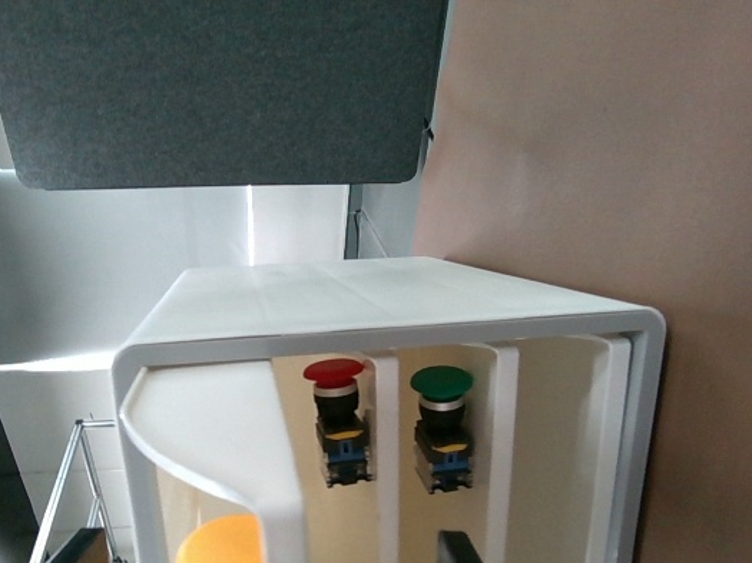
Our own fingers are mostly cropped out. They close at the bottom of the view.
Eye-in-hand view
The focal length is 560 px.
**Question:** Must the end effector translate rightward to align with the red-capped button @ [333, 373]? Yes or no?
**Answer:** yes

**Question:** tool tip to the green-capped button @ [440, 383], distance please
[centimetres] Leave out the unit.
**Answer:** 21.2

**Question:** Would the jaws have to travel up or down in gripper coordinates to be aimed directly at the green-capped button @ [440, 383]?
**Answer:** up

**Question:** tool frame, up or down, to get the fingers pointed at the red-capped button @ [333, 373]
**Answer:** up

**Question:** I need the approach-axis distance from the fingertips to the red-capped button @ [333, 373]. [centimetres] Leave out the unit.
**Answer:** 18.3

